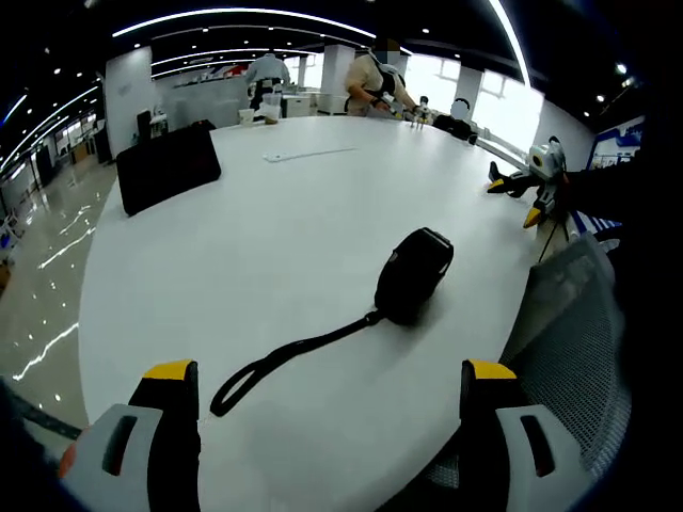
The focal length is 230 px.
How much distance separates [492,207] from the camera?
512 mm

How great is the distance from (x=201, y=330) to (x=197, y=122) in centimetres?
111.0

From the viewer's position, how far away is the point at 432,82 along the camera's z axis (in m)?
3.789

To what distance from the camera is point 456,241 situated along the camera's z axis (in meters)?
0.359

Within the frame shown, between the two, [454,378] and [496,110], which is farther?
[496,110]

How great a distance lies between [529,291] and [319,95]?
616.7 cm

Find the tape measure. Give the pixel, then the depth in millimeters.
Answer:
(414, 274), 183 millimeters

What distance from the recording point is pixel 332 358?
0.193 meters

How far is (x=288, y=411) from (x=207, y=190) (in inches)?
16.45

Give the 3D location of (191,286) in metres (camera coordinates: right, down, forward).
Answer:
(-0.172, 0.032, 0.227)

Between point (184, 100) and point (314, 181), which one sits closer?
point (314, 181)

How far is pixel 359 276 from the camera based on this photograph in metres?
0.273

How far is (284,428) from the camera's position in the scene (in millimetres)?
141

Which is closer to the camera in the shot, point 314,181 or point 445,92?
point 314,181

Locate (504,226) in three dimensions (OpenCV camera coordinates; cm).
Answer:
(41.3, -8.1, 44.1)

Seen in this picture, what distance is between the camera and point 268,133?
2.441 ft

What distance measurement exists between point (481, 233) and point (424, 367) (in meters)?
0.336

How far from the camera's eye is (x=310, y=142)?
672mm
